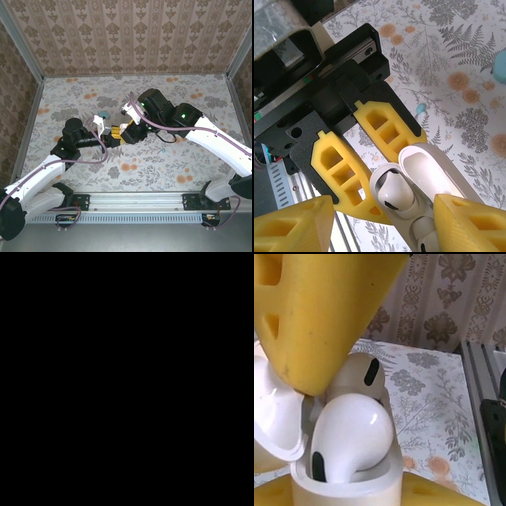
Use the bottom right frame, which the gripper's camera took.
Of the open charging case located at (x=346, y=495) and the spot at pixel (x=436, y=481), the one sitting further away is the spot at pixel (x=436, y=481).
When the spot at pixel (x=312, y=328) and the spot at pixel (x=398, y=323) are compared by distance to the camera, the closer is the spot at pixel (x=312, y=328).
The distance from the camera to the spot at pixel (x=415, y=455) is 18.8 inches.
The estimated depth of the spot at pixel (x=332, y=347) from the camera is 3.5 inches.
The distance between the lens and the spot at pixel (x=363, y=466) is 2.7 inches.
The range from the camera to the spot at pixel (x=413, y=502) is 3.0 inches.
